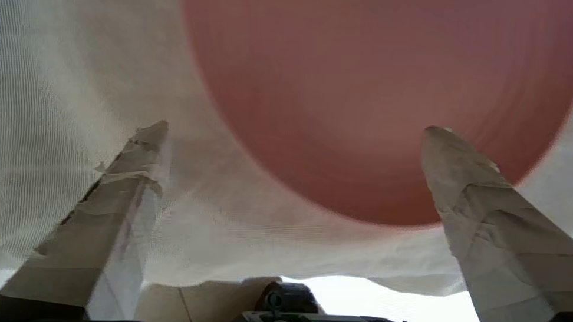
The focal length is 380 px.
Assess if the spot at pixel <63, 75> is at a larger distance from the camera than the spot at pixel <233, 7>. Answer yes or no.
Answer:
No
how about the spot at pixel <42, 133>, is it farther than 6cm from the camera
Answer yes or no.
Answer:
Yes
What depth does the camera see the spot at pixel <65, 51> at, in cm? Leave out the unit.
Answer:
13.6
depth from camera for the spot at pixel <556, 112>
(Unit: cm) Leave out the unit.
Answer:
19.6
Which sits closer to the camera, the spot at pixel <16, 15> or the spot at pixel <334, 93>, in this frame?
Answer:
spot at pixel <16, 15>
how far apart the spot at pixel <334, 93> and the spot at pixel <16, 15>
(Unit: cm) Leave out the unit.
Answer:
12.9
